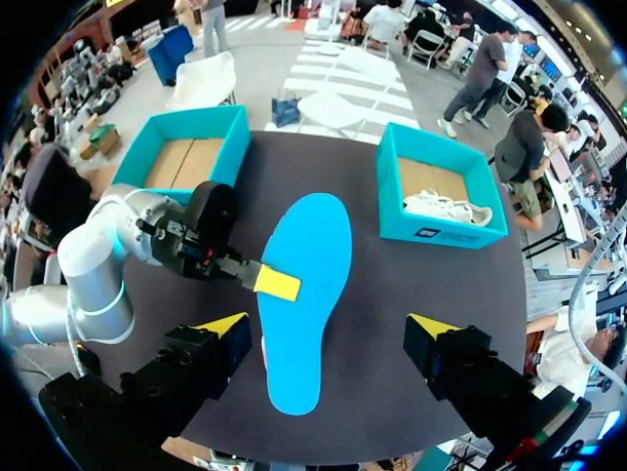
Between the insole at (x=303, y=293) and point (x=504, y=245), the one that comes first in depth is the insole at (x=303, y=293).
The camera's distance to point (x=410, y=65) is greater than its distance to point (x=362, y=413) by 222.8 centimeters.
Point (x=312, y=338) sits 19.6 centimeters from the camera.
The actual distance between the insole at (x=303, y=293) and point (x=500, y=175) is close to 184.8 centimeters.
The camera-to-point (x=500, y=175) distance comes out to 118.3 centimeters.
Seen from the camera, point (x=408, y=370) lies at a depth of 42.7 centimeters.
